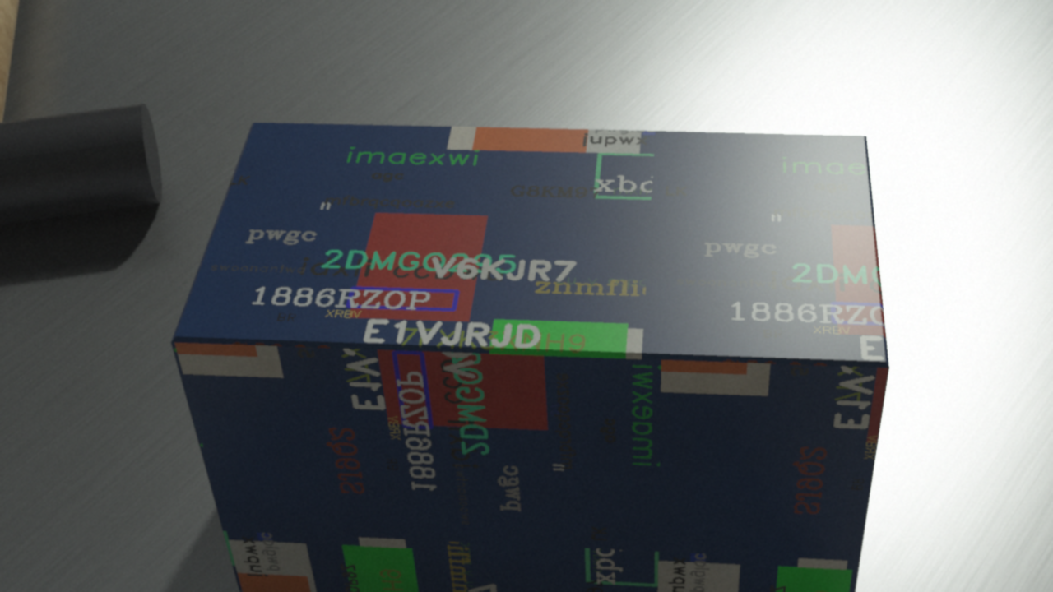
[INFO] camera-to-box at (540, 359) distance (cm): 28.1
[INFO] camera-to-surface at (292, 169) distance (cm): 32.1
[INFO] the surface at (95, 588) depth value (cm): 34.0
[INFO] the surface at (332, 228) depth value (cm): 30.7
[INFO] camera-to-surface at (675, 587) distance (cm): 32.1
[INFO] camera distance difference the surface at (977, 11) vs the surface at (739, 270) (cm): 19.3
